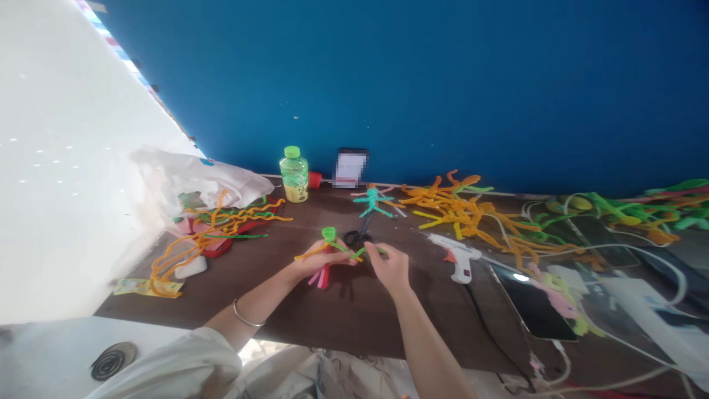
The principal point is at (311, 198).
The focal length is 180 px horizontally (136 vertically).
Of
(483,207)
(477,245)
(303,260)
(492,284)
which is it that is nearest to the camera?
(303,260)

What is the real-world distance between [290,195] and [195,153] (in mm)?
318

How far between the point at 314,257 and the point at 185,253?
11.28 inches

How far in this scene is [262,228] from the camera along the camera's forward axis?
1.443 ft

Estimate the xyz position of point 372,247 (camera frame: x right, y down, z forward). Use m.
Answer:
(0.112, 0.119, 0.325)

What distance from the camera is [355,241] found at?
1.383 ft

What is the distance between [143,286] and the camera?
34.8cm

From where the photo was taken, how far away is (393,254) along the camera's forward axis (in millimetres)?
310

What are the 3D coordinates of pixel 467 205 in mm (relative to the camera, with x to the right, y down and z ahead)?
(406, 21, 461)

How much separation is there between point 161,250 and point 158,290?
4.30 inches

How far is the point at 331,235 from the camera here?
35.4 centimetres

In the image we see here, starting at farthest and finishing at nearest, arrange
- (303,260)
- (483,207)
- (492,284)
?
(483,207) > (492,284) > (303,260)

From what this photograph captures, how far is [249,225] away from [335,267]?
241 mm

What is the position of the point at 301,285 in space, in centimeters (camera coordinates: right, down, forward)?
(-2.1, 23.8, 36.6)

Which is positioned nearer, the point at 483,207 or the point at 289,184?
the point at 289,184

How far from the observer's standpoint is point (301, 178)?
0.399 m

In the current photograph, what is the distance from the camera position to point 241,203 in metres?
0.467

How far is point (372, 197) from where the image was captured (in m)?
0.501

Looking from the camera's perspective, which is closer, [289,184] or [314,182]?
[289,184]

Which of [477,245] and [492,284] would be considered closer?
[492,284]

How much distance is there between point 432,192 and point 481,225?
0.170 metres

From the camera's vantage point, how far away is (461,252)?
0.389m

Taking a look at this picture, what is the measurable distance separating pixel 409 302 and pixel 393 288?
3.1cm
